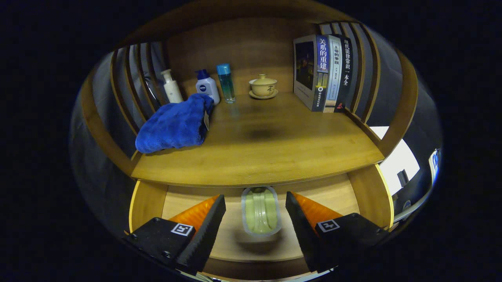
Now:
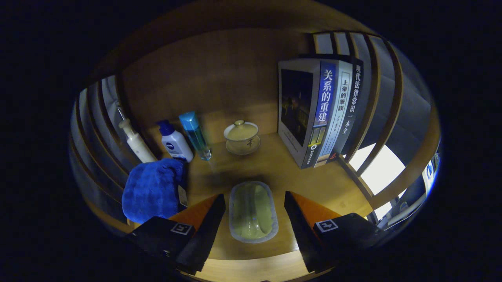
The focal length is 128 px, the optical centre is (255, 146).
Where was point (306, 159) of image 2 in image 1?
[315, 100]
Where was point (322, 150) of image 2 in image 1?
[328, 94]
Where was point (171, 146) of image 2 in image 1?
[204, 88]
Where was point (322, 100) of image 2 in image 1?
[320, 55]
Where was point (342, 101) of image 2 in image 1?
[336, 58]
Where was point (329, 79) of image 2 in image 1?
[323, 43]
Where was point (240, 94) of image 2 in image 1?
[264, 58]
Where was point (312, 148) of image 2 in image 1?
[319, 89]
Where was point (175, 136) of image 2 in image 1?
[209, 80]
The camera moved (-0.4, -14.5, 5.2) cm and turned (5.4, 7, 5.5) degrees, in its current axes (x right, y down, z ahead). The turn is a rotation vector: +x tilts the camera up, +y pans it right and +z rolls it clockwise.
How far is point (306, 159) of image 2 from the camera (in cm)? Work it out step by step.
Same point in image 1: (315, 100)
Lens distortion: too large to triangulate
Depth ≈ 25.5 cm
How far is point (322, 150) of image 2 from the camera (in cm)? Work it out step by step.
Same point in image 1: (328, 94)
Lens distortion: too large to triangulate
Depth ≈ 23.8 cm
